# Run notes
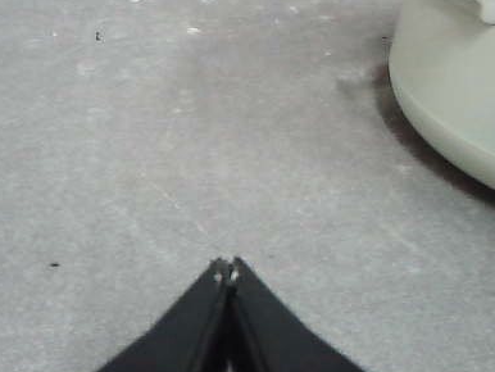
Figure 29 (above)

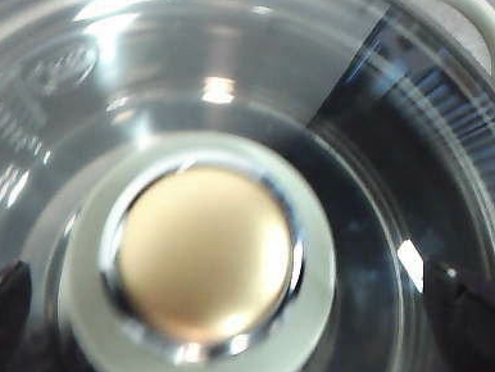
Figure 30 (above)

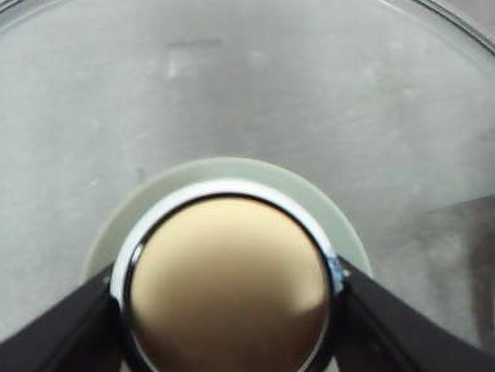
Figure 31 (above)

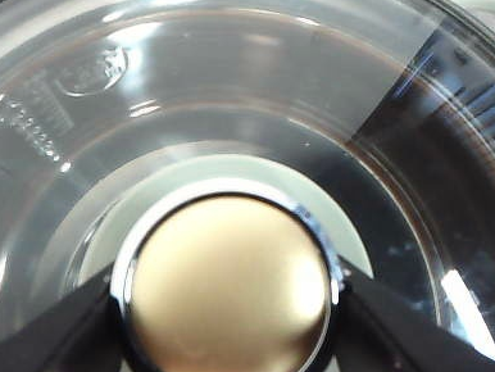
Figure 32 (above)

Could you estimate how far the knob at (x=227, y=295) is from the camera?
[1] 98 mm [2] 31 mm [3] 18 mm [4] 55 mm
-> [1] 98 mm
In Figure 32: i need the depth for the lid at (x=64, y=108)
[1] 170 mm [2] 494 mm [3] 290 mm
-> [1] 170 mm
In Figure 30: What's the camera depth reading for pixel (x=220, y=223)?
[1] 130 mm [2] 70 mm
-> [1] 130 mm
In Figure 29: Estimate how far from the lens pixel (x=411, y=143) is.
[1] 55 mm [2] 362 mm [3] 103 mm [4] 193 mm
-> [2] 362 mm
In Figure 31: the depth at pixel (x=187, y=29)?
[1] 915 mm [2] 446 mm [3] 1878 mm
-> [2] 446 mm
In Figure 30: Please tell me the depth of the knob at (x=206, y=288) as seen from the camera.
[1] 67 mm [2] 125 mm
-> [2] 125 mm
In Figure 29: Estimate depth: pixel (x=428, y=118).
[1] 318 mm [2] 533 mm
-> [1] 318 mm
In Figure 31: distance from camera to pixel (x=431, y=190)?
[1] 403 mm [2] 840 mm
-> [1] 403 mm
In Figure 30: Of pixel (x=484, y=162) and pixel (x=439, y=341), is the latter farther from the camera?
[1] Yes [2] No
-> [2] No
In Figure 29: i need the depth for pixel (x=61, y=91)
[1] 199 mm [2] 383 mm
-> [2] 383 mm
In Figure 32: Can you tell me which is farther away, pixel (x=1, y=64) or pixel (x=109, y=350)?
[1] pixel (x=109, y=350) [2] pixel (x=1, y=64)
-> [2] pixel (x=1, y=64)
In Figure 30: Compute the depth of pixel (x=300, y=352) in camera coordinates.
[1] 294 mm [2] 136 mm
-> [2] 136 mm
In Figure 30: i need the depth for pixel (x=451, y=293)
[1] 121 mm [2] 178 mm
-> [1] 121 mm
